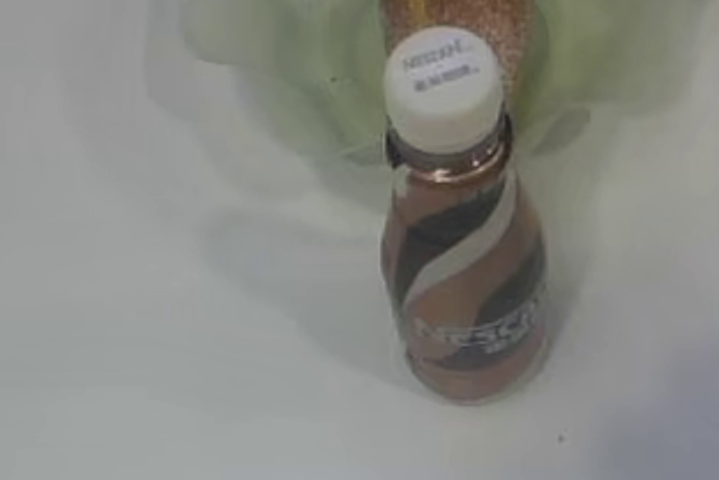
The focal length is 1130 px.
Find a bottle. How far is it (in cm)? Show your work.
Pixel: (466, 243)
Endpoints: (390, 215), (535, 215)
Span in the image = 535 - 390 = 145 px
True span ≈ 4.8 cm
Distance from the camera = focal length × true span / span in the image = 1130 × 4.8 / 145 = 37.4 cm
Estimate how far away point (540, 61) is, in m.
0.500
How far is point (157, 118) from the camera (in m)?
0.511
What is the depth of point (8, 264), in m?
0.485
